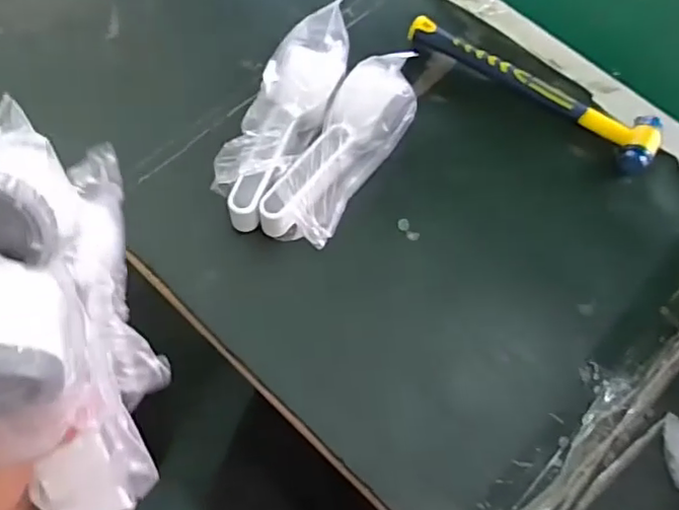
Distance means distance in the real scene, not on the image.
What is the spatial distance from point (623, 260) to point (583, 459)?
174mm

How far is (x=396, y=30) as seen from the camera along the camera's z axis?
0.60 m

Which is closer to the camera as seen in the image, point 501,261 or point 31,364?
point 31,364

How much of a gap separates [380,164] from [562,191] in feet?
0.53

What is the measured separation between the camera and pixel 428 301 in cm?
52.9

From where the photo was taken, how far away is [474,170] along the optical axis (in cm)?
54.9

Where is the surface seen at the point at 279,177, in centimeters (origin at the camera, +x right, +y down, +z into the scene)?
(-4.8, -6.1, 48.0)

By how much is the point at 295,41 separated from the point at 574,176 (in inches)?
10.54

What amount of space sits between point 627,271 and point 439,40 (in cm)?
26.5

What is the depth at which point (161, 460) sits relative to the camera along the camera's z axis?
1078mm

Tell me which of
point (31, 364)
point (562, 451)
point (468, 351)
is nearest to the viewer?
point (31, 364)

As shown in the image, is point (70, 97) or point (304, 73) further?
point (70, 97)

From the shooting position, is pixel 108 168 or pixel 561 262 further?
pixel 561 262

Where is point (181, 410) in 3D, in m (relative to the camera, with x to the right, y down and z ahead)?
(-0.287, 0.281, 1.096)

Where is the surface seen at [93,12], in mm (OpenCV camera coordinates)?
(-243, -240, 594)

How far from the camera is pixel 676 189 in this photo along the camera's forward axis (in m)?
0.55

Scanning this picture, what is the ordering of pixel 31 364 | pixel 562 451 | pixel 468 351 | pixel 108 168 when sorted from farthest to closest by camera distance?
pixel 468 351 → pixel 562 451 → pixel 108 168 → pixel 31 364

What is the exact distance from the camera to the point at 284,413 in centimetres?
45.4

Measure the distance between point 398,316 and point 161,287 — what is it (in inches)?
7.92

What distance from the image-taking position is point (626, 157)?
0.55 metres

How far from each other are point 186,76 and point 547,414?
0.43 metres

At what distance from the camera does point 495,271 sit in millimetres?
529

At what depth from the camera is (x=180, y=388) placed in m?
1.10
